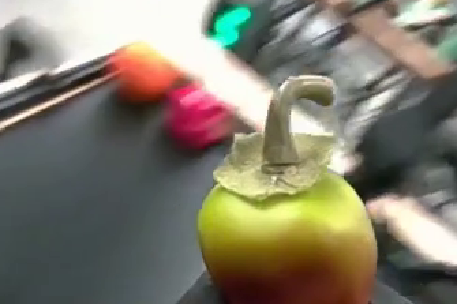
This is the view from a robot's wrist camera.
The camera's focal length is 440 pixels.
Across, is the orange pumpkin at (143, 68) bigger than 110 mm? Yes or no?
no
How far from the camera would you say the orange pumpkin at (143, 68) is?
560 mm
